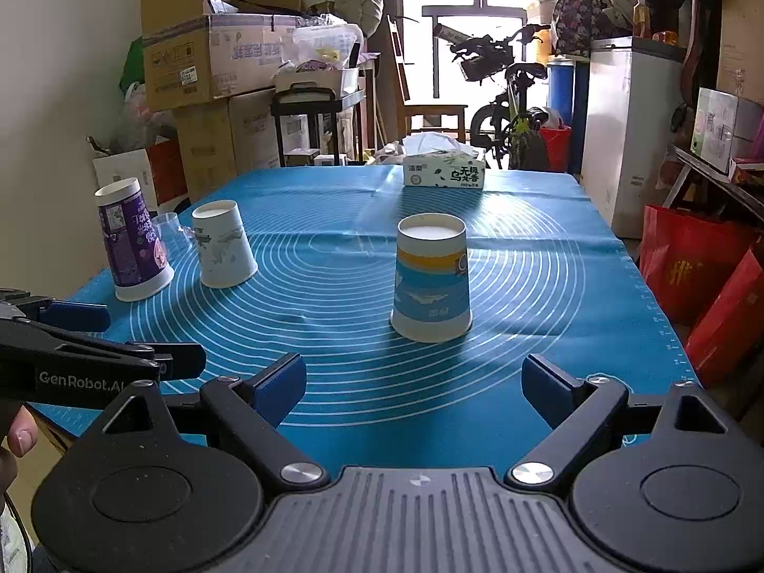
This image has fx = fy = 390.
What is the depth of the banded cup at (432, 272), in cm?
30.9
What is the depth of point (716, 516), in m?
0.037
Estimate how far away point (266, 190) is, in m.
0.658
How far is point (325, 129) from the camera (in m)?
1.443
